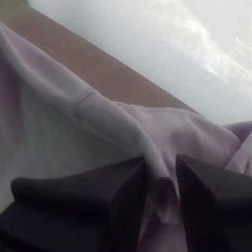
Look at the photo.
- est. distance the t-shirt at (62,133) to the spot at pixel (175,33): 37 centimetres
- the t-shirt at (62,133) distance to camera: 18 centimetres
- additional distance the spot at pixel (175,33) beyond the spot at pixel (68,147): 23 centimetres
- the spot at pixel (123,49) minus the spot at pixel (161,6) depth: 22 centimetres
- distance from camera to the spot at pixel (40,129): 18 centimetres
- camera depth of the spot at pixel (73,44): 25 centimetres
